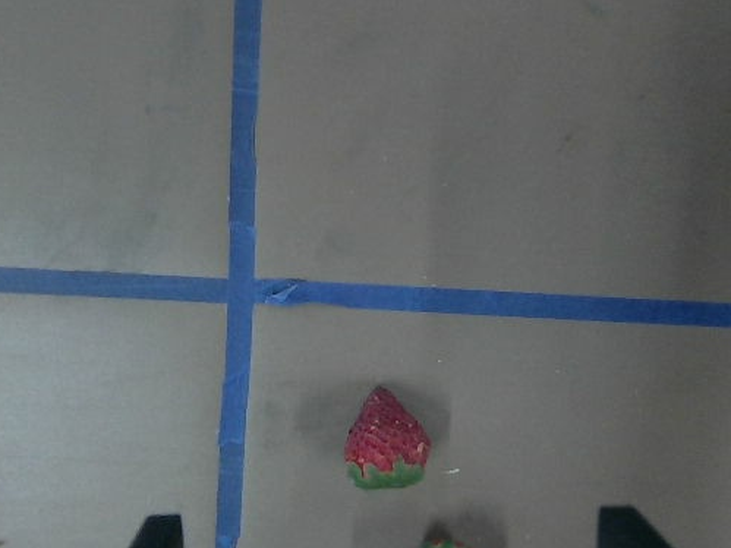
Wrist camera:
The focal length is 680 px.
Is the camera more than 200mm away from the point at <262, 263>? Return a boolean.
true
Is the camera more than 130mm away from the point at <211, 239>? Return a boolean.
true
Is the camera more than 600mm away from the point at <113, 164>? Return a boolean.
false
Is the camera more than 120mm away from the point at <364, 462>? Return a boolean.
true
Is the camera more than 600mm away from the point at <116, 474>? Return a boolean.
false
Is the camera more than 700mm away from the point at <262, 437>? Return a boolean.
false
